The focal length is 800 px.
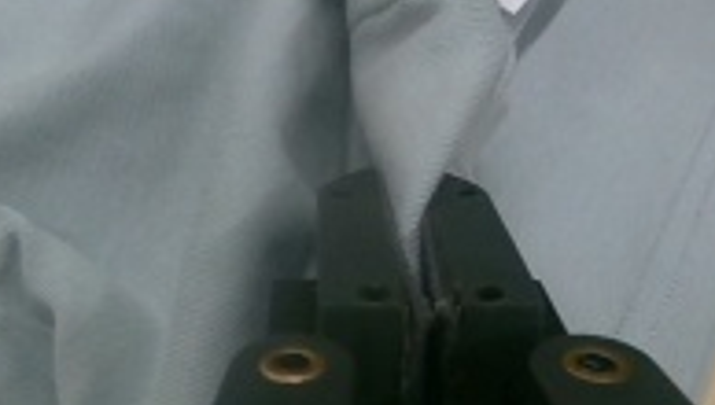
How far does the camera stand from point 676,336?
0.547 ft

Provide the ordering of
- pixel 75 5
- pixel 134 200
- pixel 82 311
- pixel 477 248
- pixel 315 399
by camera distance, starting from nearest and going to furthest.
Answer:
pixel 315 399 → pixel 477 248 → pixel 82 311 → pixel 134 200 → pixel 75 5

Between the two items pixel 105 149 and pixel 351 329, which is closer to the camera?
pixel 351 329

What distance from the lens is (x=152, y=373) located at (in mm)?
113

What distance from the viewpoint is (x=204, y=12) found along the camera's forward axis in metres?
0.17

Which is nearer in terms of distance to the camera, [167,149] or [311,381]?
[311,381]

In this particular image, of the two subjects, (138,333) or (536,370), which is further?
(138,333)

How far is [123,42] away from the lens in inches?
5.99

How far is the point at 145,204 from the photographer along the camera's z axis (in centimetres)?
13.7

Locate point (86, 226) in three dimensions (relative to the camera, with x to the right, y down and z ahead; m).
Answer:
(-0.044, 0.004, 0.128)

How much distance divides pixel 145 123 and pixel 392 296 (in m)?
0.08

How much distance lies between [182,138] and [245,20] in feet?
0.11

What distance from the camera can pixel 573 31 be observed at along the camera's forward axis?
21.8 centimetres

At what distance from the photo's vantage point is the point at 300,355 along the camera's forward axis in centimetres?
7.4

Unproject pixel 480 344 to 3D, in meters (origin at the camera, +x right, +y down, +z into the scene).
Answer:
(0.012, 0.014, 0.078)

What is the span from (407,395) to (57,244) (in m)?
0.06

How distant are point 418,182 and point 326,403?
4.8 centimetres

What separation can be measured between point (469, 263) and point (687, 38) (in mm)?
174

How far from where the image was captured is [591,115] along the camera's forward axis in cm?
19.9

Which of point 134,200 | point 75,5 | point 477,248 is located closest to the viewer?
point 477,248

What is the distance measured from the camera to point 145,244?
0.13 m

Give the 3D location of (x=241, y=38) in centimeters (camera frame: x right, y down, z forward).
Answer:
(-2.4, -3.4, 16.4)

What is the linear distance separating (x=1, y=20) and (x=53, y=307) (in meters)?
0.08
